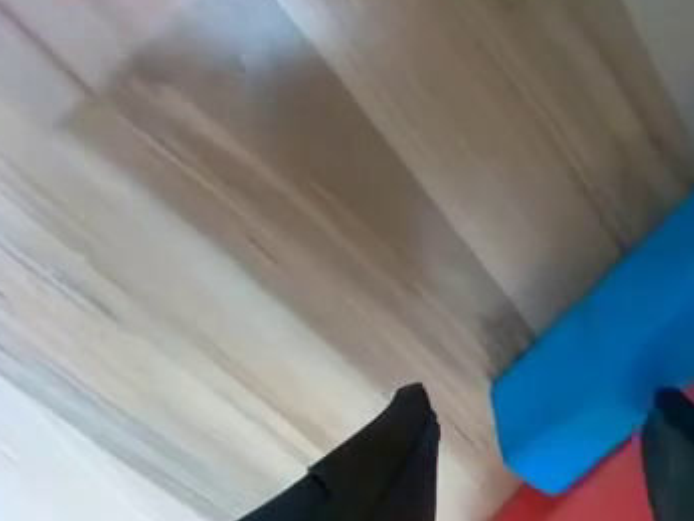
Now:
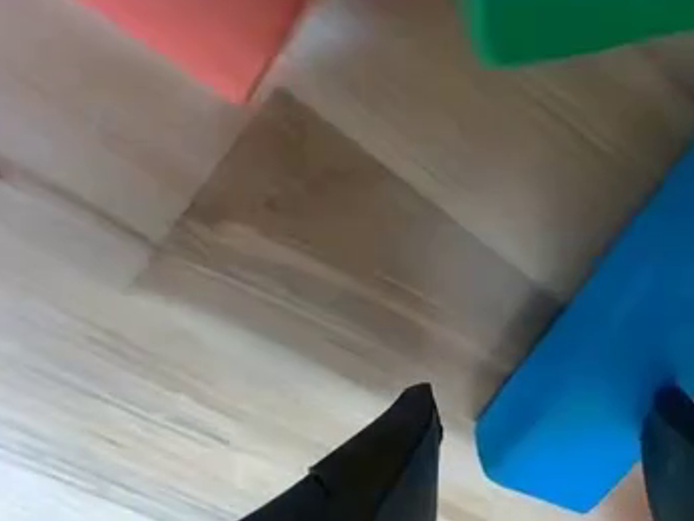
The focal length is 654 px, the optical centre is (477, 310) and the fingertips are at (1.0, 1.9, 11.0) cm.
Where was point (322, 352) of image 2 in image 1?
[235, 245]
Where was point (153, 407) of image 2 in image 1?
[46, 261]
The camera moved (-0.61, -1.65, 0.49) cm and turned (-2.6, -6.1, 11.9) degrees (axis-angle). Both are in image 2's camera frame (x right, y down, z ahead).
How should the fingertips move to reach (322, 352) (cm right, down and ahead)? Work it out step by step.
In image 1: (235, 245)
Lens distortion: small
Corrected for the turn = (235, 245) rotated by (2.6, 6.1, -11.9) degrees = (299, 261)
Parallax in y = 261 − 352 = -91 px
Pixels from centre = 261 − 310 = -49 px
Depth = (focal length × move down − pixels from centre × move ahead) ÷ parallax = (654 × (-1.65) − (-49) × 0.49) ÷ (-91) = (-1079.1 − (-24.01)) ÷ (-91) = -1055.09 ÷ (-91) = 11.6 cm
Right of the camera = (x − centre x) × depth ÷ focal length = (322 − 477) × 11.6 ÷ 654 = -2.7 cm
Down from the camera = (y − centre y) × depth ÷ focal length = (352 − 310) × 11.6 ÷ 654 = 0.7 cm
Offset = (right, down, depth) − fingertips = (-2.7, 0.7, 11.6) − (1.0, 1.9, 11.0) = (-3.7, -1.2, 0.6) cm
If I closed now, would that point be between the fingertips? maybe
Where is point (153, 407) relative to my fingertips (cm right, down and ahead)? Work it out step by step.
In image 1: (46, 261)
Lens distortion: small
Corrected for the turn = (46, 261) rotated by (2.6, 6.1, -11.9) degrees = (135, 313)
Parallax in y = 313 − 407 = -94 px
Pixels from centre = 313 − 310 = 3 px
Depth = (focal length × move down − pixels from centre × move ahead) ÷ parallax = (654 × (-1.65) − 3 × 0.49) ÷ (-94) = (-1079.1 − 1.47) ÷ (-94) = -1080.57 ÷ (-94) = 11.5 cm
Right of the camera = (x − centre x) × depth ÷ focal length = (153 − 477) × 11.5 ÷ 654 = -5.7 cm
Down from the camera = (y − centre y) × depth ÷ focal length = (407 − 310) × 11.5 ÷ 654 = 1.7 cm
Offset = (right, down, depth) − fingertips = (-5.7, 1.7, 11.5) − (1.0, 1.9, 11.0) = (-6.7, -0.2, 0.5) cm
If I closed now, would that point be between the fingertips? no
